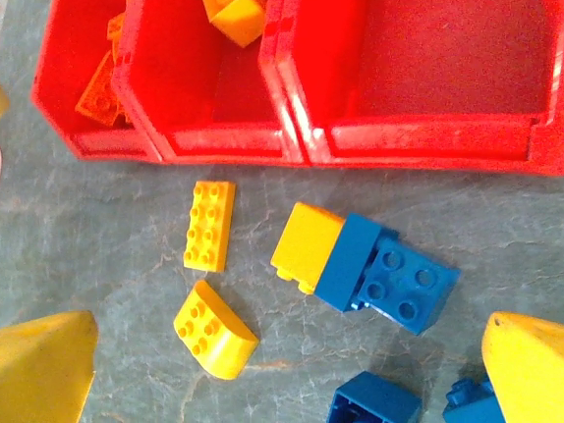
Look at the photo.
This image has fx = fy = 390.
<question>Suppose the yellow brick at (307, 243) stays put and the yellow lego at (208, 327) is blown away from it. Would the yellow lego at (208, 327) drift to the right in the photo?</question>
<answer>no</answer>
<question>With x increasing rightward in the image, would sorting the list [the yellow lego at (208, 327), the yellow brick at (307, 243)] by ascending x leave it unchanged?</question>
<answer>yes</answer>
<question>Scrolling through this picture from its upper end, which of the yellow lego at (208, 327) or the yellow brick at (307, 243) do you come across first?</question>
<answer>the yellow brick</answer>
